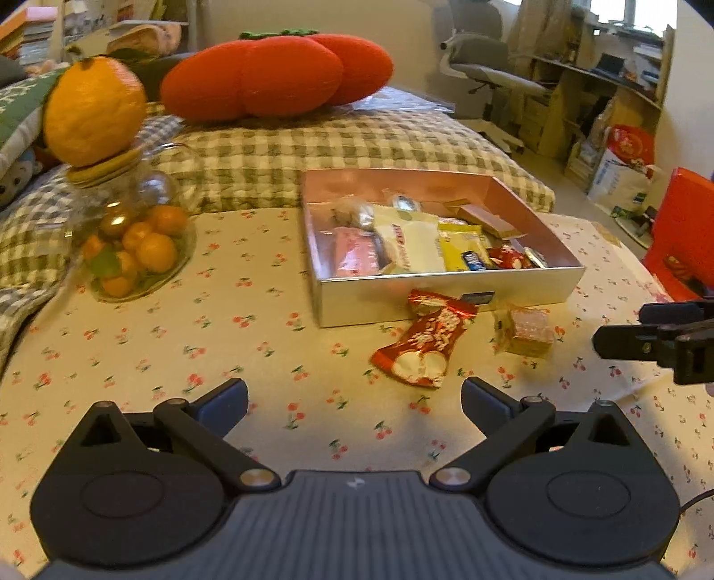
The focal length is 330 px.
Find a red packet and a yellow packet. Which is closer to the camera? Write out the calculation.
Red packet: at (417, 359), depth ~ 21.8 cm
Yellow packet: at (457, 240), depth ~ 29.2 cm
Depths: 21.8 < 29.2
Closer to the camera: red packet
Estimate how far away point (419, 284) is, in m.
0.232
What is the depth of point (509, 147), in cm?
175.4
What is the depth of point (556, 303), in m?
0.286
